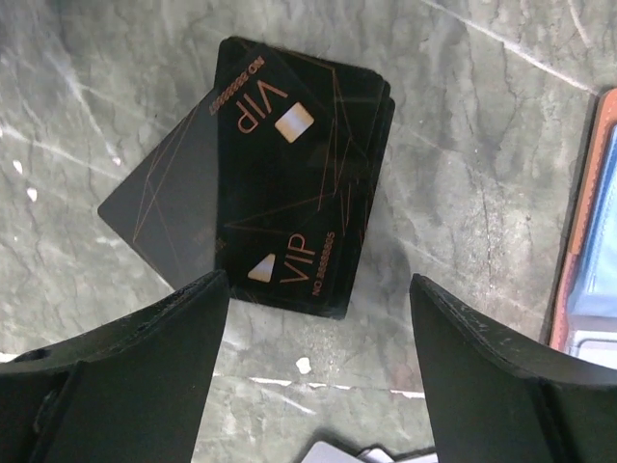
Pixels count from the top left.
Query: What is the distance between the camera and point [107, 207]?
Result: Close to 15.9 centimetres.
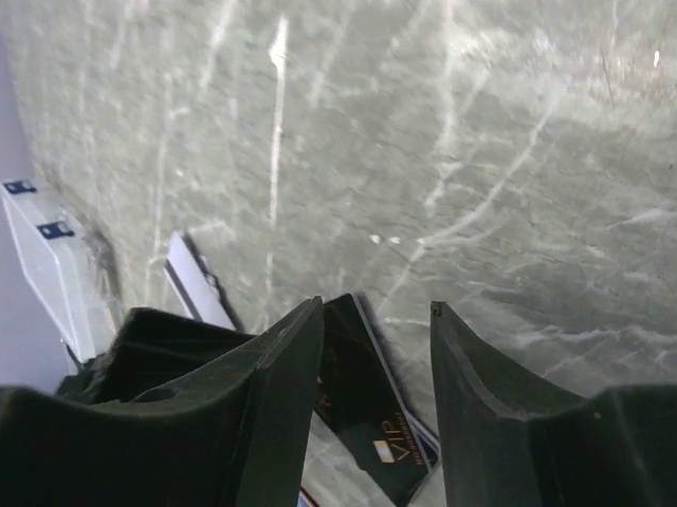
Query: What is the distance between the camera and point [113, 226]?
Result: Close to 44.3 centimetres.
